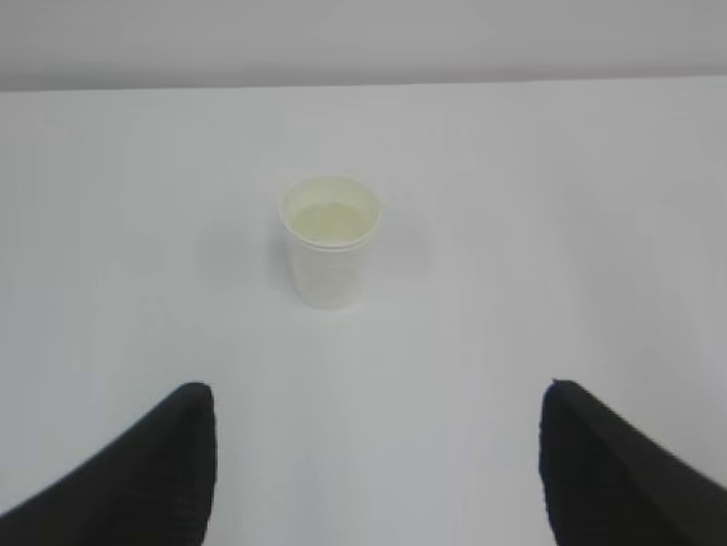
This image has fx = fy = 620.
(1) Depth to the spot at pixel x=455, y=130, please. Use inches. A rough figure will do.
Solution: approx. 24 inches
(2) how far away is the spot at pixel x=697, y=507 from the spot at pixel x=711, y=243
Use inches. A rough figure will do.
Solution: approx. 20 inches
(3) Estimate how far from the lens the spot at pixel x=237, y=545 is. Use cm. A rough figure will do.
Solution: approx. 36 centimeters
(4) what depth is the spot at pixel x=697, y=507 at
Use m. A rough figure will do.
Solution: approx. 0.08 meters
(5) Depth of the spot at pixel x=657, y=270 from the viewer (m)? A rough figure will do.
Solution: approx. 0.50 meters
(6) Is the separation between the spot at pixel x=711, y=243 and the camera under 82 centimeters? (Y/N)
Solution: Y
